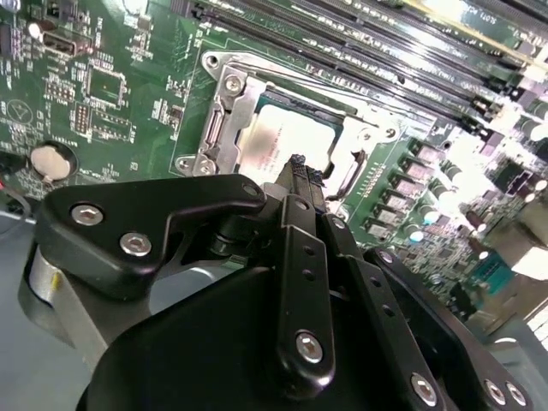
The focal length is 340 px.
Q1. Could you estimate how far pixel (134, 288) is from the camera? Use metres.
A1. 0.070 m

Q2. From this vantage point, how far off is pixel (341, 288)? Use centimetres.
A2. 9.6 cm

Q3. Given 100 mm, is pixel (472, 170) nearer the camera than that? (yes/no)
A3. no

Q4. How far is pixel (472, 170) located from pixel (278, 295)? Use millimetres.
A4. 159 mm

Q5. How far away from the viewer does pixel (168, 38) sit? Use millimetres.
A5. 151 mm

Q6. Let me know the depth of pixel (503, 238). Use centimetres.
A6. 19.6 cm

